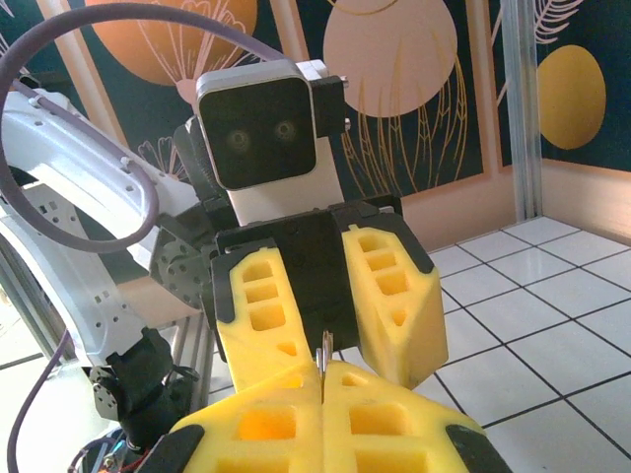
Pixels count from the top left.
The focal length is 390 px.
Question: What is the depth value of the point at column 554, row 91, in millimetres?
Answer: The point at column 554, row 91 has a depth from the camera of 711 millimetres.

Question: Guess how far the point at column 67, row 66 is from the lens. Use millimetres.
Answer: In this image, the depth of the point at column 67, row 66 is roughly 628 millimetres.

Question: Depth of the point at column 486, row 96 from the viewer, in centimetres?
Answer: The point at column 486, row 96 lies at roughly 77.0 centimetres from the camera.

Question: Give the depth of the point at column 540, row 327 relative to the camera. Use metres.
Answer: The depth of the point at column 540, row 327 is 0.509 metres.

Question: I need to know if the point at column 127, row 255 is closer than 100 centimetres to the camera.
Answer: Yes.

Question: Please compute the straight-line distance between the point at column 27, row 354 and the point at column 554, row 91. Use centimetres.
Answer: The direct distance between the point at column 27, row 354 and the point at column 554, row 91 works out to 118.5 centimetres.

